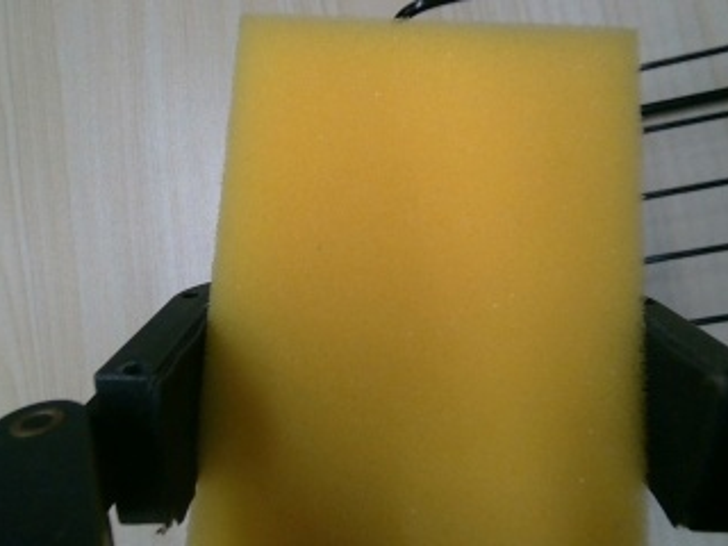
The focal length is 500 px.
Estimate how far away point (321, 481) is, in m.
0.072
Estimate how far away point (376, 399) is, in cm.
7.2
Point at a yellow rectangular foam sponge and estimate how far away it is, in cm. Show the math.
Location: (422, 392)
Edges: (214, 282), (640, 282)
Apparent span = 640 - 214 = 426 px
Actual span ≈ 6.6 cm
Distance = focal length * actual span / apparent span = 500 * 6.6 / 426 = 7.7 cm
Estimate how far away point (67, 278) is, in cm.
19.3
